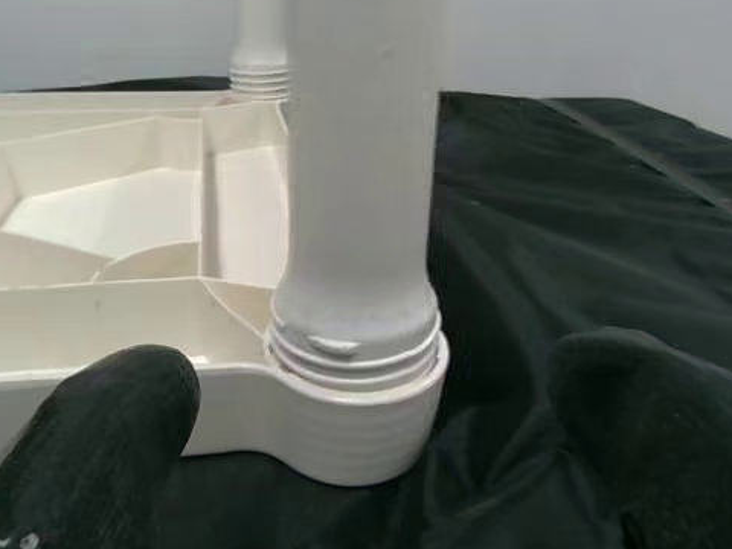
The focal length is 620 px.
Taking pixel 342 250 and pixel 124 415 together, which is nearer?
pixel 124 415

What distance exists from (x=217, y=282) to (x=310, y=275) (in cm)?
4.4

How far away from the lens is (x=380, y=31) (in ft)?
0.411

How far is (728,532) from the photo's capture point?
6.6 centimetres

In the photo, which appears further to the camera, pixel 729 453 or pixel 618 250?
pixel 618 250

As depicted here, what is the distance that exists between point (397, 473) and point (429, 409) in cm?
2.0

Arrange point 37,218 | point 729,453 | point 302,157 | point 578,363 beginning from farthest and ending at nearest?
1. point 37,218
2. point 302,157
3. point 578,363
4. point 729,453

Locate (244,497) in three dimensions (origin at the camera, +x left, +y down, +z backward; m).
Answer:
(0.032, 0.059, -0.158)

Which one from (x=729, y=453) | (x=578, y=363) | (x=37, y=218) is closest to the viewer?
(x=729, y=453)

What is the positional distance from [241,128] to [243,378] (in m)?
0.243

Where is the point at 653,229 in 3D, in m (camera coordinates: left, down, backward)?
(-0.152, -0.024, -0.339)

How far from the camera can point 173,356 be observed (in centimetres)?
9.3

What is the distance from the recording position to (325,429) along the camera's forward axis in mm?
157

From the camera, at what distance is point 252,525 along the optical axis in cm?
15.1

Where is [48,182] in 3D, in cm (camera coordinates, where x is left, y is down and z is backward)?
(16.9, -4.9, -31.7)

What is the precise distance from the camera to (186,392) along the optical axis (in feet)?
0.296

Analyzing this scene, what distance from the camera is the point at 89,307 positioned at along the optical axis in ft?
0.566

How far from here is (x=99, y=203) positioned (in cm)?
30.7

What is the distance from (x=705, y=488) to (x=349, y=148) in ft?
0.307

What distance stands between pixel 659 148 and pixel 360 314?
0.425m

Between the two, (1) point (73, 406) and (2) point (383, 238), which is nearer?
(1) point (73, 406)

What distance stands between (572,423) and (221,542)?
9.3cm

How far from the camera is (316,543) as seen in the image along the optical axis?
14.8 centimetres
